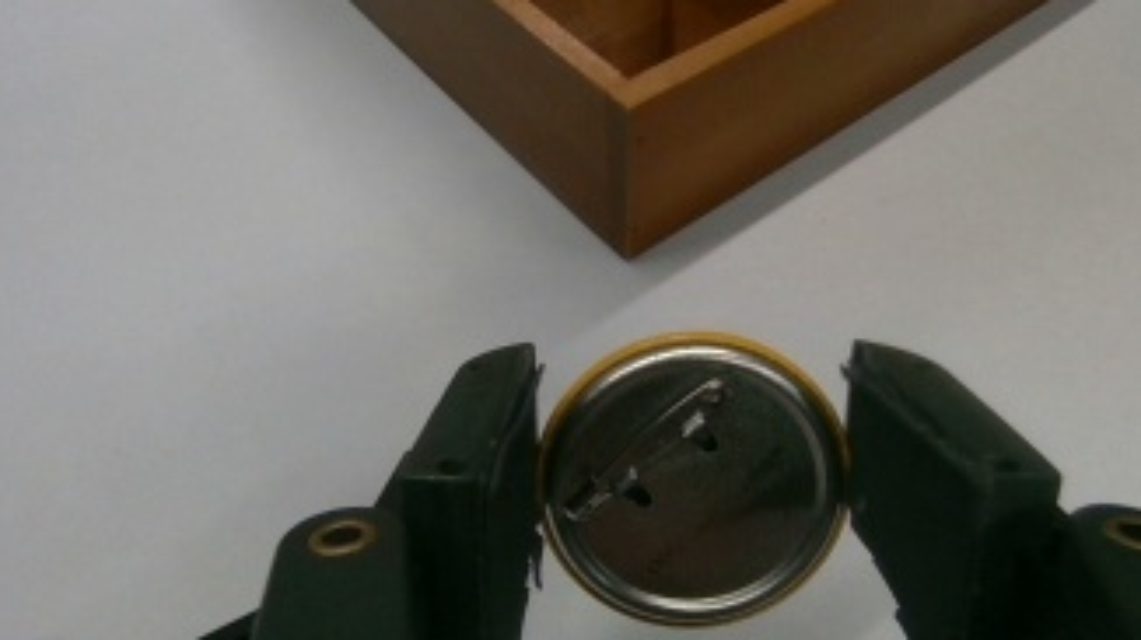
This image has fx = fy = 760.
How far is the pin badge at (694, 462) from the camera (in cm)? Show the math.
Physical size ≈ 3.7 cm
Edges: (694, 333), (694, 624)
Size in the image = 624 - 333 = 291 px
Depth = focal length * physical size / size in the image = 760 * 3.7 / 291 = 9.7 cm
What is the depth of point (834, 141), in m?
0.229
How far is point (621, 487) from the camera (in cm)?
9.6
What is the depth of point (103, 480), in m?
0.170
